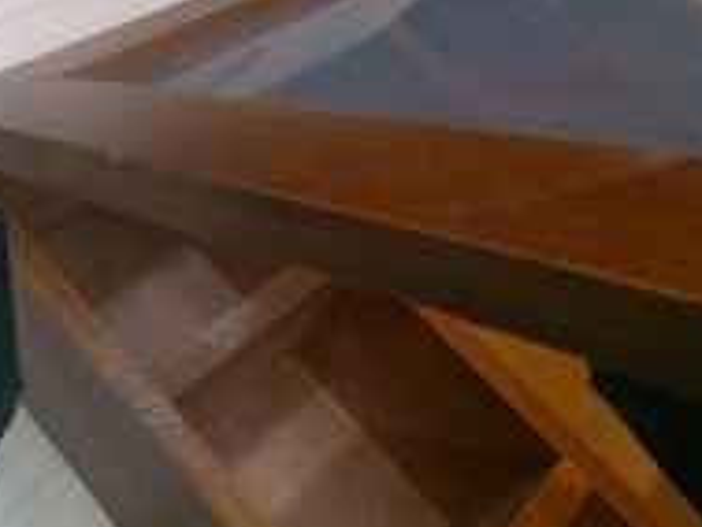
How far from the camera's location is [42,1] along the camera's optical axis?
25.5cm

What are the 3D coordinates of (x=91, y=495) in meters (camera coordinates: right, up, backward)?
(-0.059, -0.053, -0.181)

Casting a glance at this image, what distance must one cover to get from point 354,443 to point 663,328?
152mm

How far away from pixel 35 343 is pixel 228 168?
8.3cm

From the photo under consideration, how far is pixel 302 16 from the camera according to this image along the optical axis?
213mm

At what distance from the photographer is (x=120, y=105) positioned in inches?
5.59

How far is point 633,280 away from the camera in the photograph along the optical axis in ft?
0.22

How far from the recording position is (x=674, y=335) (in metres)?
0.07

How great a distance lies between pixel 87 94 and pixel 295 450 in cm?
10.2

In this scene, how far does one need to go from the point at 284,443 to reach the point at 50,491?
5.8 cm

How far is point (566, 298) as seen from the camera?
0.238 ft

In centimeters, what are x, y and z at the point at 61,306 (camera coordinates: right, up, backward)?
(-5.2, -0.8, -14.1)

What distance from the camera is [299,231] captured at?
0.09 meters

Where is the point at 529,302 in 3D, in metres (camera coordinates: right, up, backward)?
(0.015, -0.003, -0.075)

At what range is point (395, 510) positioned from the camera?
0.678ft

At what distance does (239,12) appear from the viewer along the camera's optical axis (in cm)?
21.0
